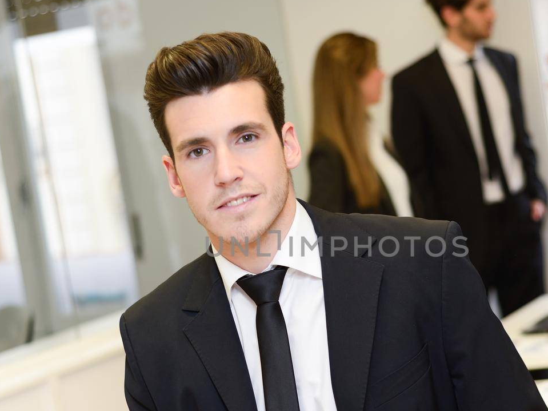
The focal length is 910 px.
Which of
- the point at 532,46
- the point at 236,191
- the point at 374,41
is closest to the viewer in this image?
the point at 236,191

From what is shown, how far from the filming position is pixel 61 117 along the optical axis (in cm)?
291

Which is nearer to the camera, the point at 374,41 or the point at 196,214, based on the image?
the point at 196,214

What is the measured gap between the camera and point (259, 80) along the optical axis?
1.38m

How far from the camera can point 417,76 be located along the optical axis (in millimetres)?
4076

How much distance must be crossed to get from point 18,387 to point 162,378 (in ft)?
2.98

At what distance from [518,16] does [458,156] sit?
1.00 meters

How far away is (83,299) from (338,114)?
1312mm

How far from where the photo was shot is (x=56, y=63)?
291cm

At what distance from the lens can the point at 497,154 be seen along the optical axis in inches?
158

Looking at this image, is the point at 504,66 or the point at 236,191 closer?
the point at 236,191

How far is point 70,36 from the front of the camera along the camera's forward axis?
9.84 ft

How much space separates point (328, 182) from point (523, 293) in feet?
3.89

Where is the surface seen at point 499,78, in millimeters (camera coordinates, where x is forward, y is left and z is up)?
(4160, -1036, 587)

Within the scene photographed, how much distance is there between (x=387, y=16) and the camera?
4558mm

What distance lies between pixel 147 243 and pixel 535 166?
6.23 ft

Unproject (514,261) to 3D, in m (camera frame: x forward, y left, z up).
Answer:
(4.05, -1.09, -0.25)

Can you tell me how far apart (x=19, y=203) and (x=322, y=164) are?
127 cm

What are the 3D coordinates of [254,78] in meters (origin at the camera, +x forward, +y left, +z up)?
(1.37, 0.03, 0.19)

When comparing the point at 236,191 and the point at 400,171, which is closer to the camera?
the point at 236,191

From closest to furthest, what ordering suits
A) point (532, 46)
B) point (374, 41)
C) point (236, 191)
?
point (236, 191) < point (374, 41) < point (532, 46)

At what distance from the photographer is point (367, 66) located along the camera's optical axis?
3.67m

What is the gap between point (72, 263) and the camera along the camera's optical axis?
2832 millimetres
